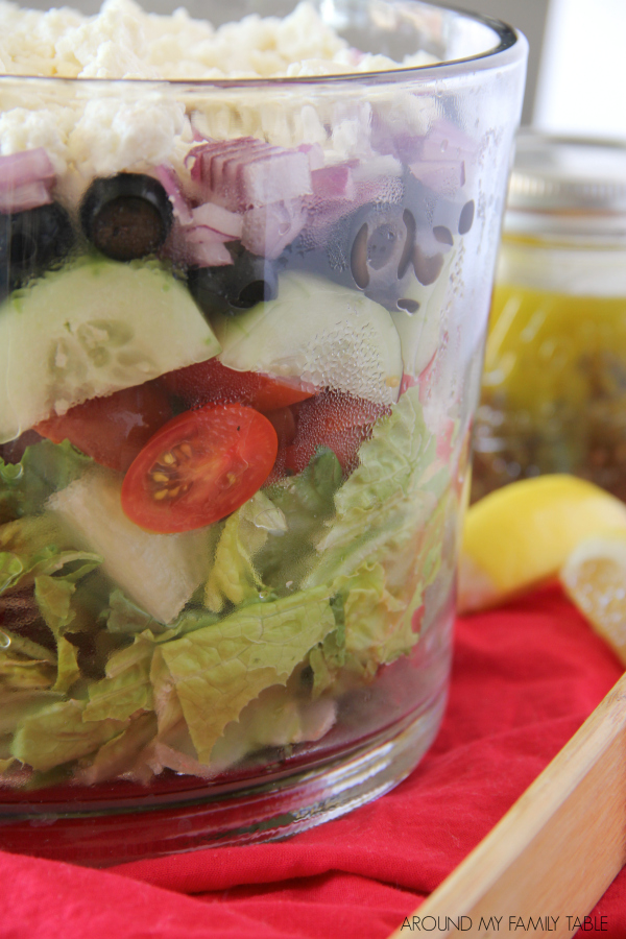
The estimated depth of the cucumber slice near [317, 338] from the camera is 10.3 inches.
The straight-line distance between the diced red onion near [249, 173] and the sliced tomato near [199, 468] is 2.2 inches.
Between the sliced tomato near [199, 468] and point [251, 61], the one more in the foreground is the sliced tomato near [199, 468].
